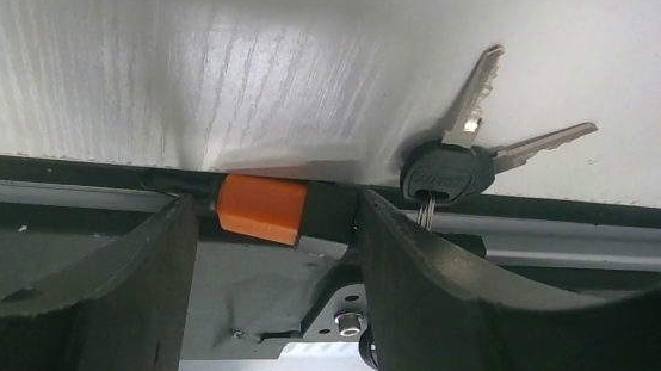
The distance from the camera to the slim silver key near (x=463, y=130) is 13.5 centimetres.
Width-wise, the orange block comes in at 2.6 centimetres.
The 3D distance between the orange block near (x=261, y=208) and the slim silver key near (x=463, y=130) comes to 6.4 centimetres.
